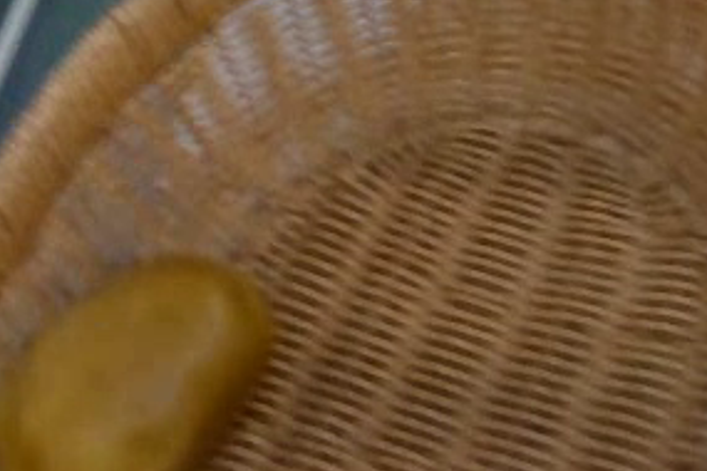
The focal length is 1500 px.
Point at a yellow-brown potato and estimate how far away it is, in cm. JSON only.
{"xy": [125, 390], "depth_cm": 42.0}
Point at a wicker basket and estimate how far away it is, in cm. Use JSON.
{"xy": [549, 174], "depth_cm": 50.0}
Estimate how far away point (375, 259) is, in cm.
49.3
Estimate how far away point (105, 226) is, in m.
0.476
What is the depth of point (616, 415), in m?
0.450
